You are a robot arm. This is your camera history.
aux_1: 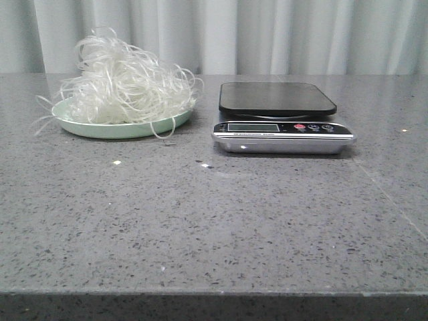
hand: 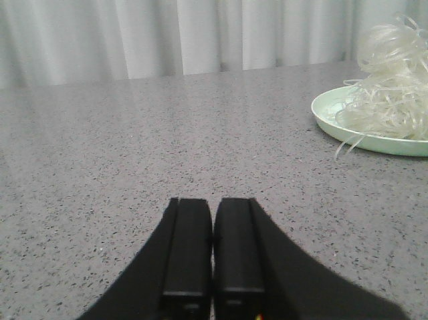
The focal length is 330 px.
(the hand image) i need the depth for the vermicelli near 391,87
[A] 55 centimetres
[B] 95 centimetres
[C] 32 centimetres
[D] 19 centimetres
[C]
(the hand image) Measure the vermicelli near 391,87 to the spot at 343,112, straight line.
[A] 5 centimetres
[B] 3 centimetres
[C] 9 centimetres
[A]
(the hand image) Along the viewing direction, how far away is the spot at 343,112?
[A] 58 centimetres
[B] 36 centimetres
[B]
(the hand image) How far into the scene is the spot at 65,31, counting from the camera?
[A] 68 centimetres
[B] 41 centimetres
[A]
